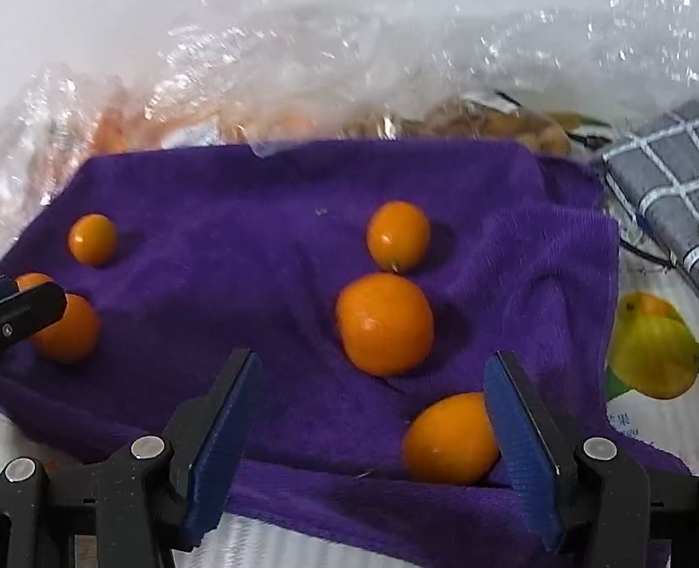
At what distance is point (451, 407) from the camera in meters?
0.149

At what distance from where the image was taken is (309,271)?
241mm

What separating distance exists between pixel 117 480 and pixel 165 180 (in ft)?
0.917

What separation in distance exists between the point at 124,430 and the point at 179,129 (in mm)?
247

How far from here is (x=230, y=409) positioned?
0.091 m

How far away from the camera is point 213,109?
1.035ft

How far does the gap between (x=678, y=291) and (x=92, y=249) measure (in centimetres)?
34.7

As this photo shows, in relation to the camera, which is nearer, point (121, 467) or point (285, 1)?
point (121, 467)

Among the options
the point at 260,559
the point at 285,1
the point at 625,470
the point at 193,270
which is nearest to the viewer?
the point at 625,470

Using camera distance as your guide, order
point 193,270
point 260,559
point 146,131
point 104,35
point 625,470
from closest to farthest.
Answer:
point 625,470
point 260,559
point 193,270
point 146,131
point 104,35

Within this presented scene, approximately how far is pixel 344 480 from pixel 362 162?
0.195m

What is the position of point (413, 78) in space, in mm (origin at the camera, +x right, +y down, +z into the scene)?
(39, -127, 261)

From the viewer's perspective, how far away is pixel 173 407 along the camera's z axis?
0.635 feet

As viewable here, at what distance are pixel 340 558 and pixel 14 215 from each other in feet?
1.304

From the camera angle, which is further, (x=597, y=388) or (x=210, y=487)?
(x=597, y=388)

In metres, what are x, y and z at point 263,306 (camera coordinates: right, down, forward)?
(-0.043, 0.012, 0.229)

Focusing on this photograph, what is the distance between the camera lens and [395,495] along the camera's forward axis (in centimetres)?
12.5

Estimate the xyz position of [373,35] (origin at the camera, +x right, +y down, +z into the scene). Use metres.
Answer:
(0.015, -0.168, 0.277)

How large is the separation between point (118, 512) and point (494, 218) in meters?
0.189

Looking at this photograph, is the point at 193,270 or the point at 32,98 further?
the point at 32,98

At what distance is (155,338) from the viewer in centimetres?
22.5

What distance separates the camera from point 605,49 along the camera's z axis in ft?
0.645

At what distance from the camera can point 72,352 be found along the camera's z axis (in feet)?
0.676
